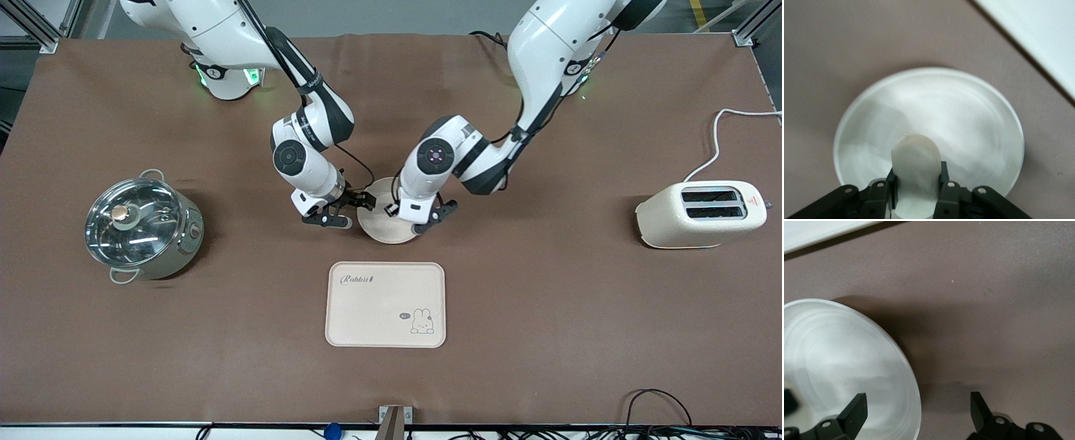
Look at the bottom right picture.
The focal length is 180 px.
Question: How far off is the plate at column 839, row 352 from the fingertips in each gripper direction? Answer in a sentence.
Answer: You'd move 9.0 cm left, 3.2 cm up and 3.5 cm forward.

